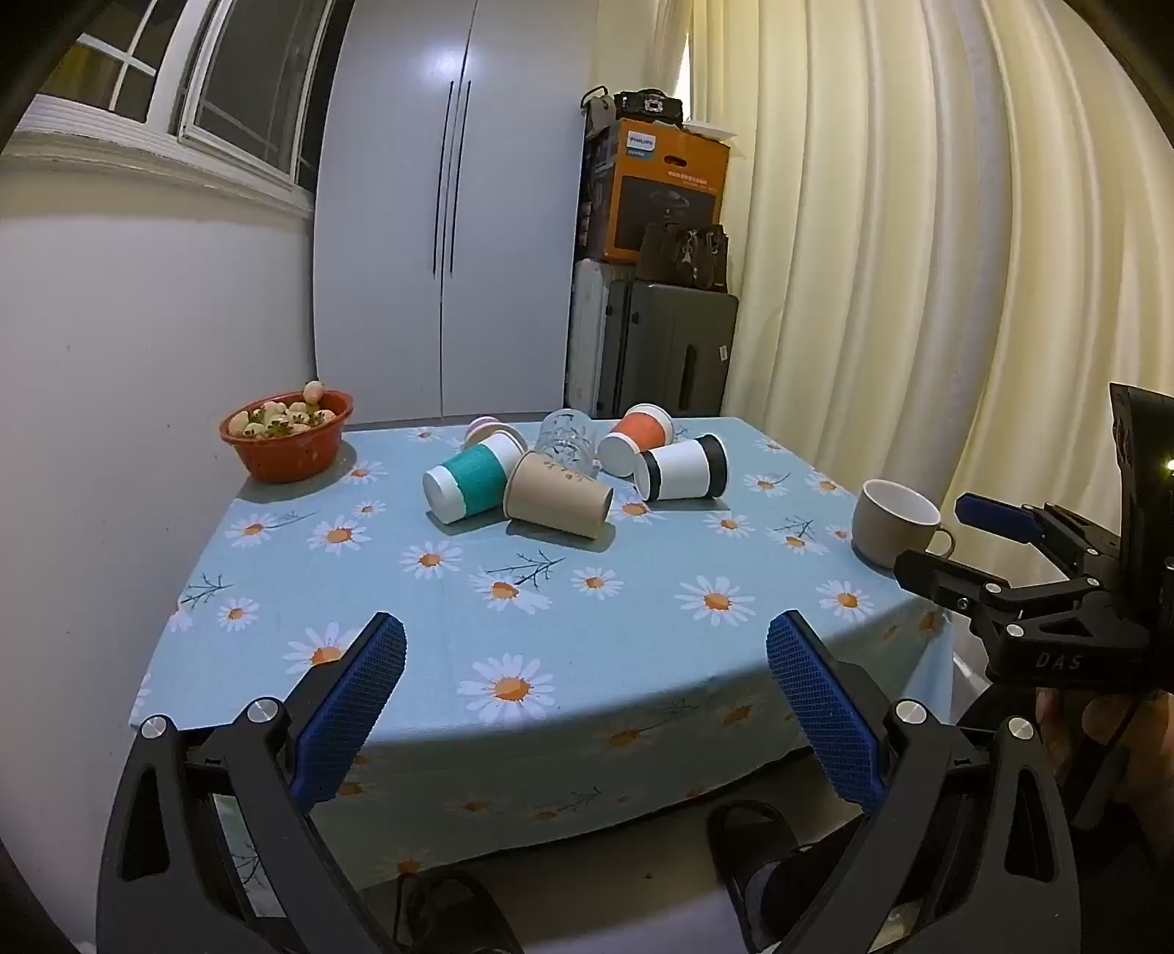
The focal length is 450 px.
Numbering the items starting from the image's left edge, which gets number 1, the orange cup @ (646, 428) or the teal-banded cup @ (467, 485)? The teal-banded cup
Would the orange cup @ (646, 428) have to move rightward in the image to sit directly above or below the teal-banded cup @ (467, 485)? No
